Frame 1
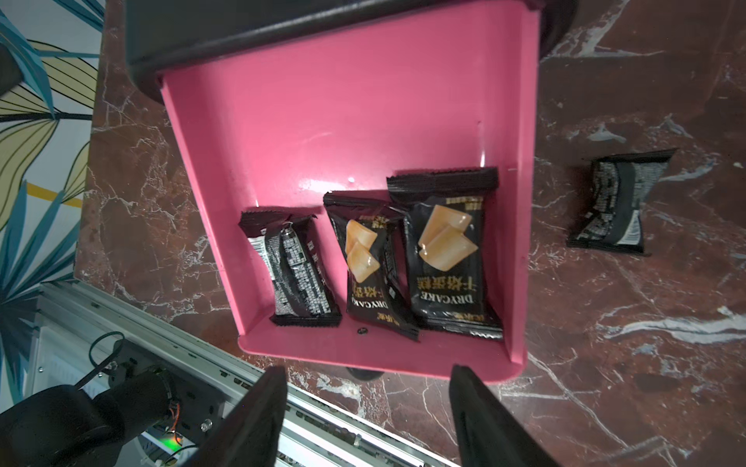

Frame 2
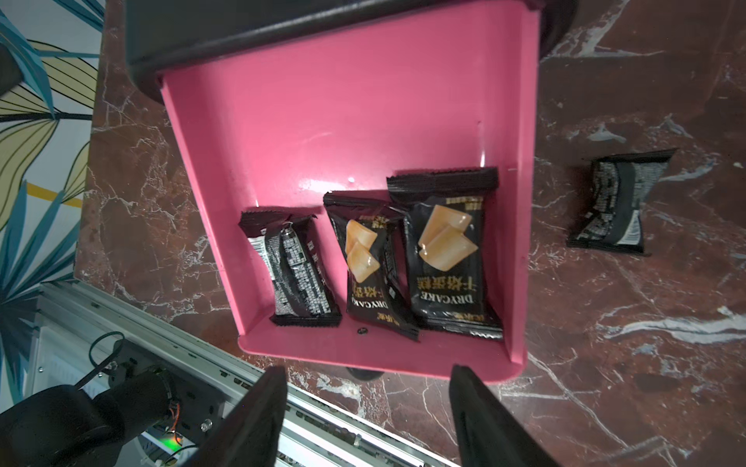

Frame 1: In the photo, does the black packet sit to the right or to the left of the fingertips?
right
